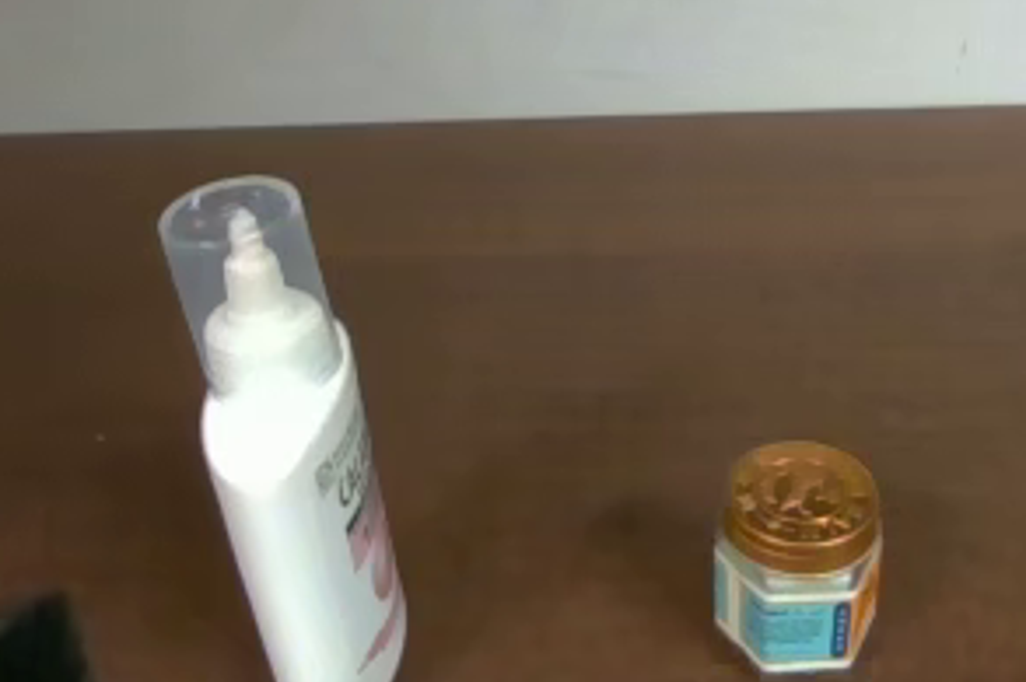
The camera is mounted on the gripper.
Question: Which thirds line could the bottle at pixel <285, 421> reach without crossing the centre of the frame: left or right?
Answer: left

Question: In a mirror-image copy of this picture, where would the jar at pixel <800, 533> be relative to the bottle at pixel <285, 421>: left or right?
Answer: left

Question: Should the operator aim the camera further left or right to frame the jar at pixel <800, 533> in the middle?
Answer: right

